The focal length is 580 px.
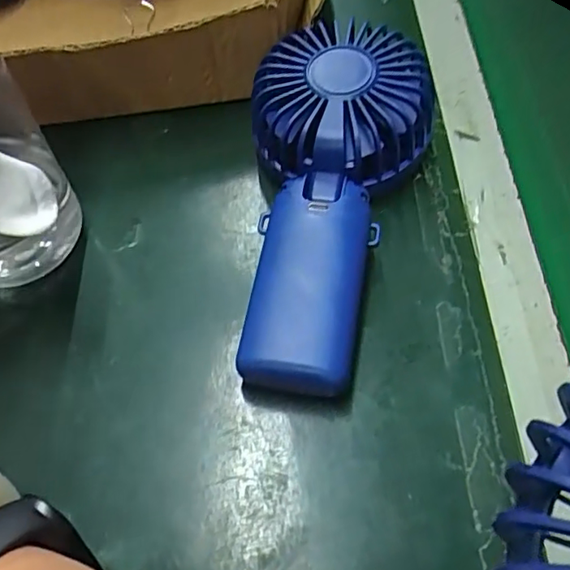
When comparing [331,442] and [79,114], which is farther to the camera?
[79,114]

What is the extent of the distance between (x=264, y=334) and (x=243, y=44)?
0.160 metres

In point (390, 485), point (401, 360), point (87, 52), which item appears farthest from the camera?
point (87, 52)

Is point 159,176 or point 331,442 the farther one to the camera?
point 159,176

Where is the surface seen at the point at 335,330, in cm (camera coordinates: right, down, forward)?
(1.9, 1.8, 22.1)

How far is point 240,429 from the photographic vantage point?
0.230 m

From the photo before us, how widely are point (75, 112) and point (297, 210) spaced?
147 mm

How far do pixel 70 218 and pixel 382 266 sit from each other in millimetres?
152

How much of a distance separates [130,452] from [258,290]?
8.2 centimetres

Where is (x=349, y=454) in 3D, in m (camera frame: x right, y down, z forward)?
(0.025, 0.066, 0.225)

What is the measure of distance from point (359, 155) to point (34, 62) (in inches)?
6.29

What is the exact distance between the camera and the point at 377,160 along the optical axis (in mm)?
265

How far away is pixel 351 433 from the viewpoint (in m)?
0.229

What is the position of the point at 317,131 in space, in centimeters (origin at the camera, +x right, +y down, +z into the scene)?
(1.4, -6.7, 25.4)

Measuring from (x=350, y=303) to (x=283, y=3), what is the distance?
0.530 feet

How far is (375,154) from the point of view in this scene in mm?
264

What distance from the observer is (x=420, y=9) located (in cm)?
36.2

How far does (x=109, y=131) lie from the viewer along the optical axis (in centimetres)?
31.6

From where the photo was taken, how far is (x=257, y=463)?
0.734 ft

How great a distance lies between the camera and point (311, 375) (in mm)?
219

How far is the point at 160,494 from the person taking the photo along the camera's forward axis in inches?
8.61

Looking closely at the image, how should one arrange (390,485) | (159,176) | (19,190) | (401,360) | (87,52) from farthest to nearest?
(159,176) > (87,52) > (401,360) > (390,485) > (19,190)

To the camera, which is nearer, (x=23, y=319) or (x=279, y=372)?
(x=279, y=372)
